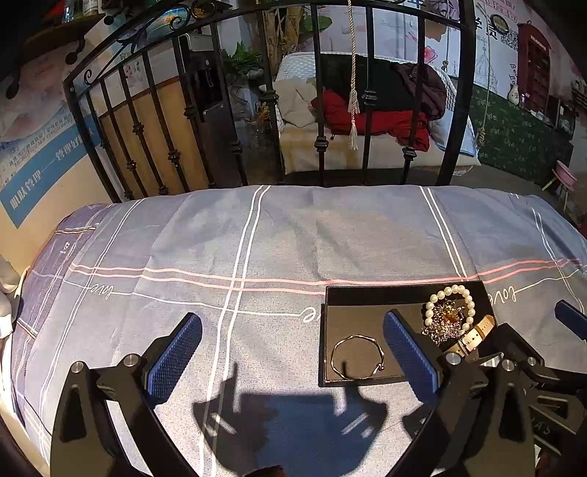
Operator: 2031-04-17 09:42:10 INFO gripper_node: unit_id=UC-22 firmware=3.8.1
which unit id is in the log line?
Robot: The unit id is UC-22.
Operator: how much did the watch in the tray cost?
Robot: Can't tell the watch's price from a photo.
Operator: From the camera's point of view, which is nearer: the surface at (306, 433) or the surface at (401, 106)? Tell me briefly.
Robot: Going with the surface at (306, 433).
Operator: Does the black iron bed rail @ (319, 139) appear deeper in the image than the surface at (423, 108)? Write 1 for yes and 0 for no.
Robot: 0
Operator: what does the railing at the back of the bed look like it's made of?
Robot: It looks like black-painted metal, probably iron.
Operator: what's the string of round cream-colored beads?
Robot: a pearl-style bracelet
